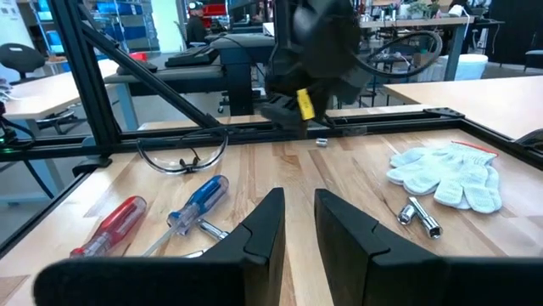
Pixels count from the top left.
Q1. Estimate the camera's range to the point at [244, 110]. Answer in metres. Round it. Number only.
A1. 0.9

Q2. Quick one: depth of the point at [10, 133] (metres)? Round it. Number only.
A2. 0.6

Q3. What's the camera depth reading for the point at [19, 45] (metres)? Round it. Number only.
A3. 2.8

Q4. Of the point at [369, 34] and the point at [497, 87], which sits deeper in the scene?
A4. point at [369, 34]

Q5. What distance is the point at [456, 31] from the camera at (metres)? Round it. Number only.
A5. 2.4

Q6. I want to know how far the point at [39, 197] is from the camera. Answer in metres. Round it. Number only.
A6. 1.8

